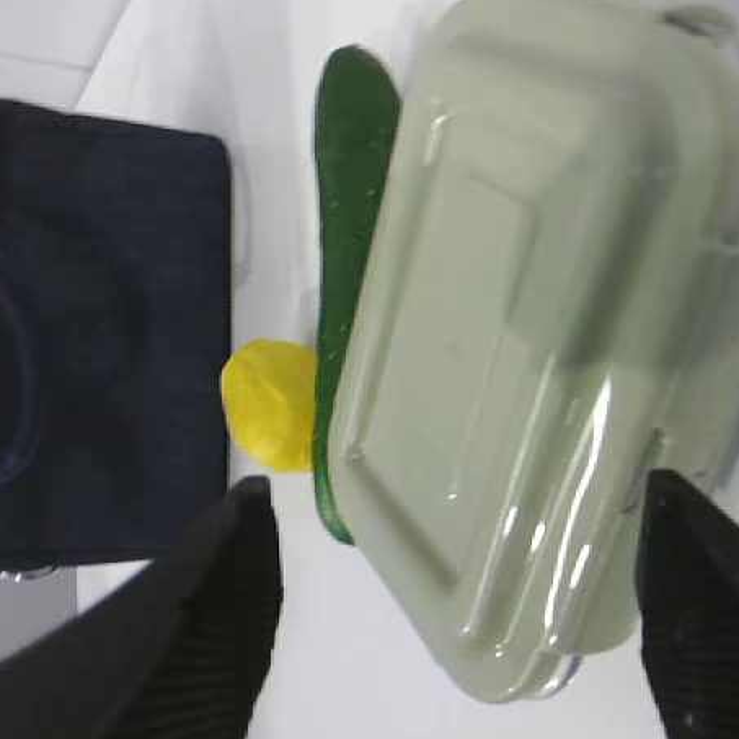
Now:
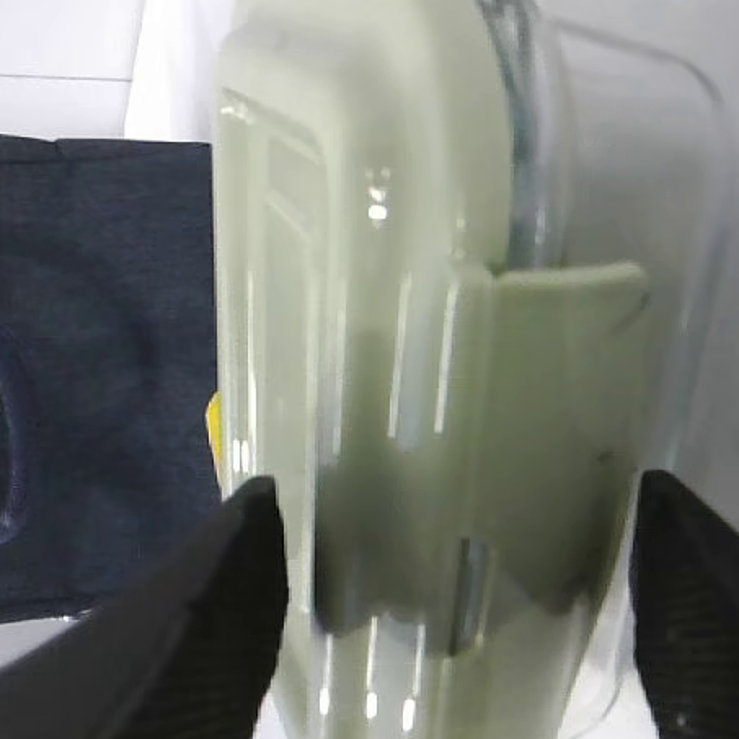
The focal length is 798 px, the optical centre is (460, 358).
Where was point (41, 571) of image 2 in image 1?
[11, 522]
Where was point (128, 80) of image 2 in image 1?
[89, 69]
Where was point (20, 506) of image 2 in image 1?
[26, 448]
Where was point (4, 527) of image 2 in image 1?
[8, 467]
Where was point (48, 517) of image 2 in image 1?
[24, 470]
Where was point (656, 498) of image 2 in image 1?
on the gripper
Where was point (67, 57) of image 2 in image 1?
[32, 39]
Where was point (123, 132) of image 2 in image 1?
hidden
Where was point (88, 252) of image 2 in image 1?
[94, 222]
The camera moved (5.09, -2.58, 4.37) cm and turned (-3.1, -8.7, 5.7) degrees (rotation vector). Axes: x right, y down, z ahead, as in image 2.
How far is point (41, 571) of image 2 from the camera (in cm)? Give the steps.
Match in image 1: (11, 522)
Lens distortion: small
Without the rotation = (11, 522) rotated by (3.1, 8.7, -5.7) degrees = (177, 503)
Parallax in x = 177 − 41 = 136 px
Pixels from centre = 177 − 460 = -283 px
Depth = (focal length × move right − pixels from centre × move ahead) ÷ parallax = (798 × 5.09 − (-283) × 4.37) ÷ 136 = (4061.82 − (-1236.71)) ÷ 136 = 5298.53 ÷ 136 = 39.0 cm
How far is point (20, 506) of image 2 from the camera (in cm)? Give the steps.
Match in image 1: (26, 448)
Lens distortion: small
Without the rotation = (26, 448) rotated by (3.1, 8.7, -5.7) degrees = (182, 434)
Parallax in x = 182 − 20 = 162 px
Pixels from centre = 182 − 460 = -278 px
Depth = (focal length × move right − pixels from centre × move ahead) ÷ parallax = (798 × 5.09 − (-278) × 4.37) ÷ 162 = (4061.82 − (-1214.86)) ÷ 162 = 5276.68 ÷ 162 = 32.6 cm
